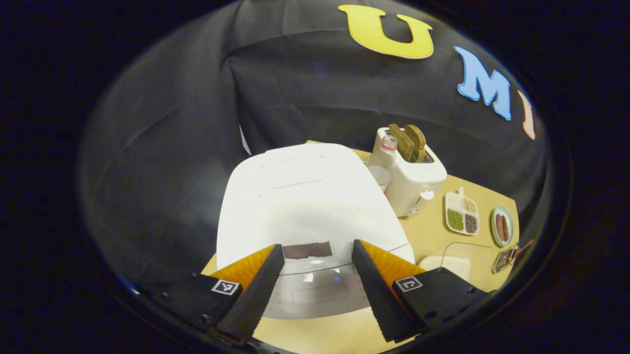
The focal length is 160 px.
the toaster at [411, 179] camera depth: 0.26 metres.
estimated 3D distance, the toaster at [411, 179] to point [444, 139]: 0.32 metres.
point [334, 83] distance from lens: 0.40 metres.
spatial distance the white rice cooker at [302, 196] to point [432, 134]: 0.49 metres.
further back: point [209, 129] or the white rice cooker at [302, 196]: Point [209, 129].
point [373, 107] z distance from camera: 0.42 metres.
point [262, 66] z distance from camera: 0.35 metres.
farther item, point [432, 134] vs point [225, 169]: Point [225, 169].
